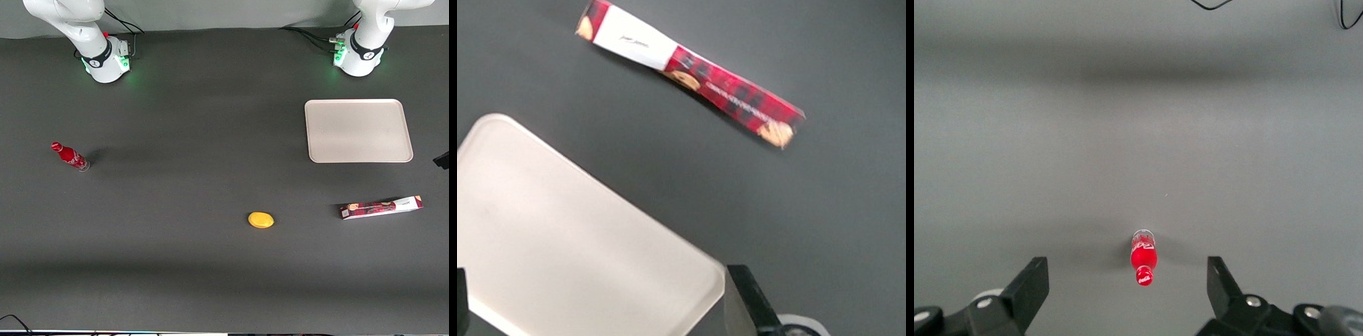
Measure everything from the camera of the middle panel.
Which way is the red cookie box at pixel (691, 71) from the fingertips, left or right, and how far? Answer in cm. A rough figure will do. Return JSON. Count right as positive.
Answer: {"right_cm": 9}
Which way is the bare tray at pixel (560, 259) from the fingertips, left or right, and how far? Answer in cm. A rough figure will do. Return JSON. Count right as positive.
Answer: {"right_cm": -7}
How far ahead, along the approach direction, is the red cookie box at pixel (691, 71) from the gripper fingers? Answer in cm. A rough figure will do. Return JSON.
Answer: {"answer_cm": 35}
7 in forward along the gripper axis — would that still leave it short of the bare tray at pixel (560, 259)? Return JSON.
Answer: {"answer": true}
